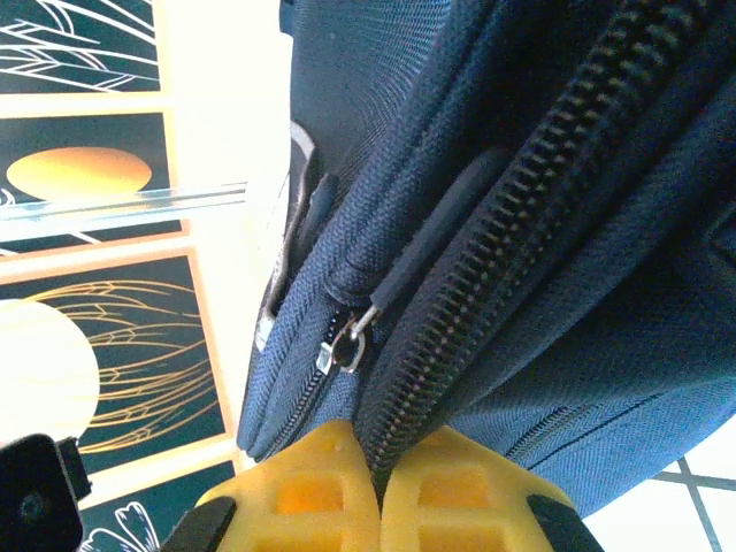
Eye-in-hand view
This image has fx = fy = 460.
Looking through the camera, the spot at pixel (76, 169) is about 25.1 in away.
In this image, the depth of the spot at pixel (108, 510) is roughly 25.7 in.
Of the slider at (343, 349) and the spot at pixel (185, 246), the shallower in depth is the slider at (343, 349).
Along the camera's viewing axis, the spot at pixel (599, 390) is 2.9 in out.
